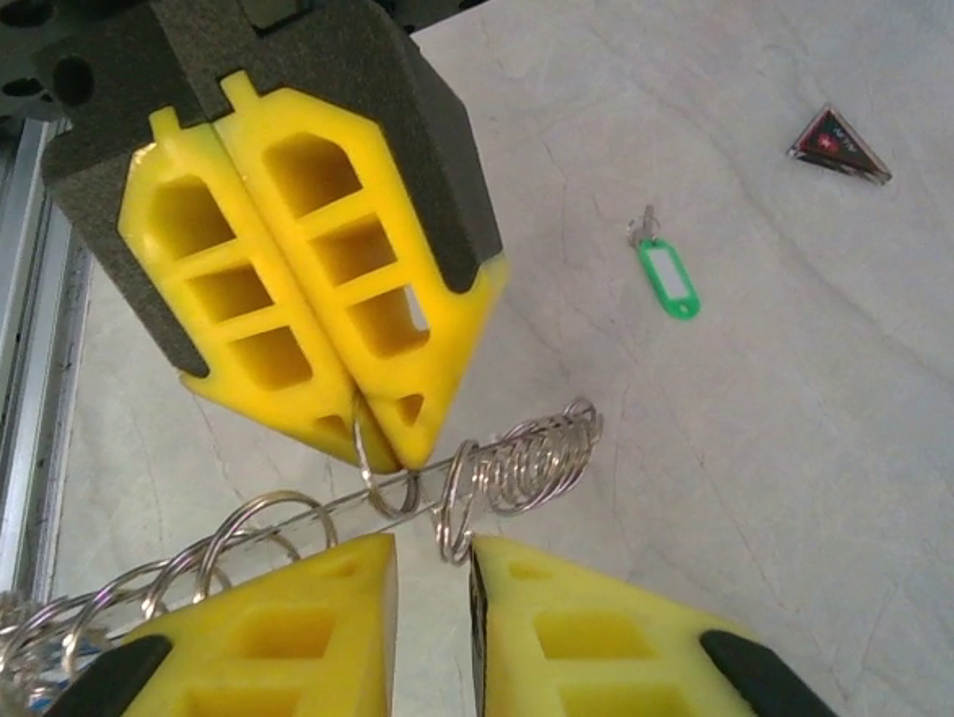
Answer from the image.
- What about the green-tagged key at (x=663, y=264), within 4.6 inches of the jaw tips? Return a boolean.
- False
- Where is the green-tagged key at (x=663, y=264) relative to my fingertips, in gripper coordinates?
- Right: 4.7 inches, then down: 1.7 inches, then forward: 9.6 inches
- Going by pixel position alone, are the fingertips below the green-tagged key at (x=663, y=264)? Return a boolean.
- True
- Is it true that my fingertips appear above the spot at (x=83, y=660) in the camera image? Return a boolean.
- True
